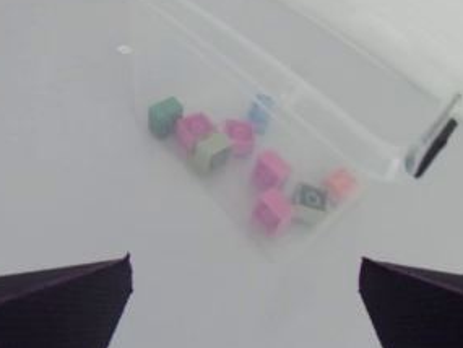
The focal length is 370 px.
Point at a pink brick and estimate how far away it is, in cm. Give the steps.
Pixel: (273, 208)
Opposite edges: (259, 197), (286, 225)
Span in pixels = √((286 − 259)² + (225 − 197)²) = 39 px
Physical span ≈ 3.0 cm
Distance = focal length × physical span / span in pixels = 370 × 3.0 / 39 = 28.5 cm
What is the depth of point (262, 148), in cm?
25.0
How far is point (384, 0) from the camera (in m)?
0.588
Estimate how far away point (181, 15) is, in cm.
22.8
